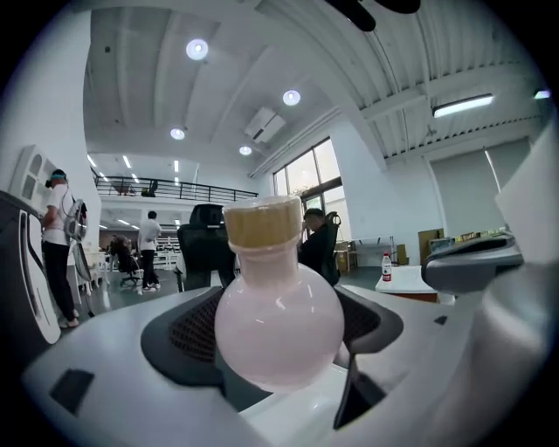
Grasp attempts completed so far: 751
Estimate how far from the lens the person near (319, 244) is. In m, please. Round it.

1.3 m

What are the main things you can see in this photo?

A pale pink flask with a stopper, office chairs, several people, a white table and ceiling lights are in view.

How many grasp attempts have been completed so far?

751 grasp attempts

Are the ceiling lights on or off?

They are on.

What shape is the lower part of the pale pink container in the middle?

It is round, like a ball.

